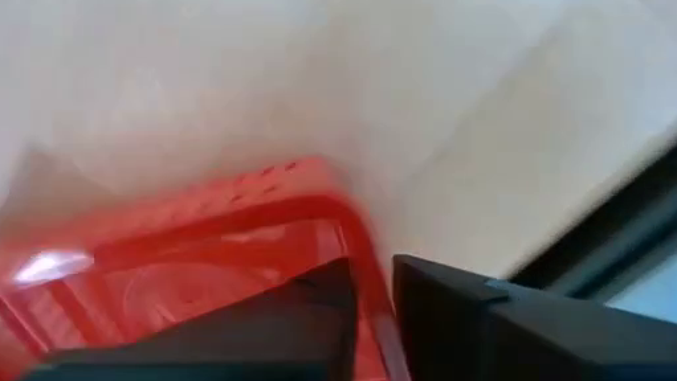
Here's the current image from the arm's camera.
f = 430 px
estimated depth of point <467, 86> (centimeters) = 12
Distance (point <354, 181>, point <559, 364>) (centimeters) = 9
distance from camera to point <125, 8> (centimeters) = 11
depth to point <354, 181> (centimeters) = 14
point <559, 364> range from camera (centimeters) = 4
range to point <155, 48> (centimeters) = 12
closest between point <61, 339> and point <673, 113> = point <673, 113>
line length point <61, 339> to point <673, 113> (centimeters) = 22
